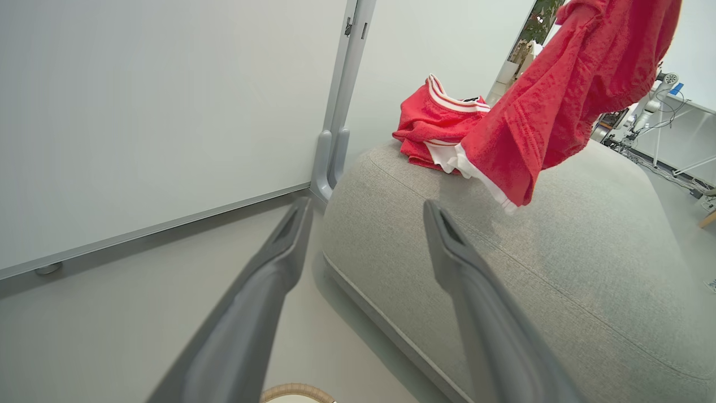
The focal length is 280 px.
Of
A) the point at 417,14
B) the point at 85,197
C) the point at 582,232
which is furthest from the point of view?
the point at 417,14

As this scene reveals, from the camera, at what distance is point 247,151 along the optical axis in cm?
58.6

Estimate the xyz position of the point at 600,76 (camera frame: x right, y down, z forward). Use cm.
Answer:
(23.8, -12.2, 25.3)

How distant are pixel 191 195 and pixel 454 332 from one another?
1.759 ft

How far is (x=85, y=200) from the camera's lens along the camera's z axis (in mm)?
423

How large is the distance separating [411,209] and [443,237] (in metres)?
0.314

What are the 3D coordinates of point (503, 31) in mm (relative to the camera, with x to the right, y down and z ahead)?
(602, -703, 1083)

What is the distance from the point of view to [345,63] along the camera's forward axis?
64.4 cm

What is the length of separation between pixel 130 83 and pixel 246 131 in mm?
206

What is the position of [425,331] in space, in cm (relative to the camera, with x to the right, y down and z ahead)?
(10.0, 19.2, 40.9)

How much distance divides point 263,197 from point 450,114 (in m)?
0.487

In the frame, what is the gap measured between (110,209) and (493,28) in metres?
1.290

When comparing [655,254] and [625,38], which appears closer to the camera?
[625,38]

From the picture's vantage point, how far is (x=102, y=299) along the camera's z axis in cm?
46.8

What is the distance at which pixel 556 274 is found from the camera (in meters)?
0.318

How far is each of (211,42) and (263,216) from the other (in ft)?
1.416

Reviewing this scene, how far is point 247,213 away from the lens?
2.403 ft

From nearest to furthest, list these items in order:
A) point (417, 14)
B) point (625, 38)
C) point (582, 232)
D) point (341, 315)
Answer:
point (625, 38)
point (582, 232)
point (341, 315)
point (417, 14)

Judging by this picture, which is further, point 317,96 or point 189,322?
point 317,96

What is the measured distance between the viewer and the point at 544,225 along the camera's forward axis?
36.2 cm

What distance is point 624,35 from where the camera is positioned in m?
0.235

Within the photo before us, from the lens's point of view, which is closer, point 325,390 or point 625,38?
point 625,38

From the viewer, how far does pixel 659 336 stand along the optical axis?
27.4 centimetres
